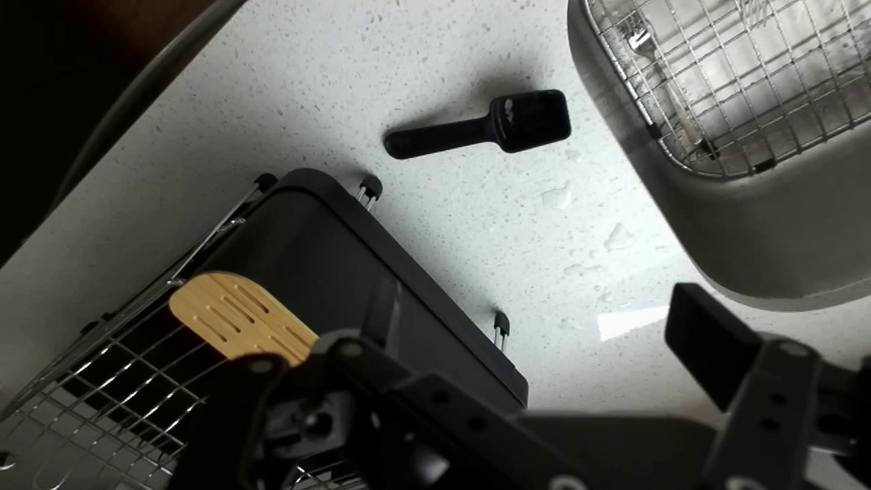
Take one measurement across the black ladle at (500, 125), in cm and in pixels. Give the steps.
Real size ~ 14.8 cm
Edge pixels: (385, 149), (568, 112)
Size in the image = sqrt((568 - 385)**2 + (149 - 112)**2) = 187 px
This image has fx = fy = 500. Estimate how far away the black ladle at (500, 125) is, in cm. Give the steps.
Depth = focal length * real size / size in the image = 500 * 14.8 / 187 = 39.6 cm
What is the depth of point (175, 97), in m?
0.409
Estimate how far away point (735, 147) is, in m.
0.607
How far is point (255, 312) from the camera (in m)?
0.266
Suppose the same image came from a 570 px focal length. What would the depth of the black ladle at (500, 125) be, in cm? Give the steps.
Depth = focal length * real size / size in the image = 570 * 14.8 / 187 = 45.1 cm
